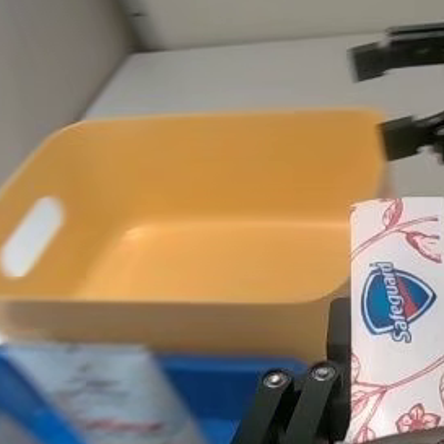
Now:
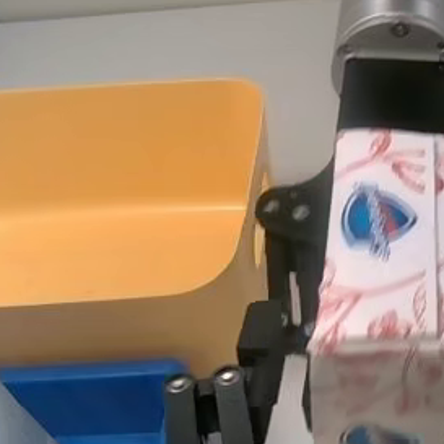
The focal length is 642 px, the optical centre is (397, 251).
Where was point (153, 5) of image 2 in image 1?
[296, 35]
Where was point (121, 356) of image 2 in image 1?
[249, 353]
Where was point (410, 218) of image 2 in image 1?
moved
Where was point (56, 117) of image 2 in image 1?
[209, 140]
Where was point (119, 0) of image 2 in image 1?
[267, 31]
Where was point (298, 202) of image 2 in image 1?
moved
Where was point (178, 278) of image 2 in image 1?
[302, 287]
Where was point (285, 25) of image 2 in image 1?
hidden
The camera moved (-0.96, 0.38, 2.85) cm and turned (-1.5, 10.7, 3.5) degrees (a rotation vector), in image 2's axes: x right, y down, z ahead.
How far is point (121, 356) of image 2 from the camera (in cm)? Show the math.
Same point in image 1: (249, 353)
Lens distortion: small
Without the rotation = (249, 353) rotated by (1.5, -10.7, -3.5) degrees = (123, 355)
Shift in x = 123 − 121 = 2 px, too small to triangulate
Depth by eye ≈ 35.7 cm
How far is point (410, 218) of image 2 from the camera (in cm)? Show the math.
Same point in image 1: it moved, so can't triangulate
Depth by eye ≈ 15.9 cm
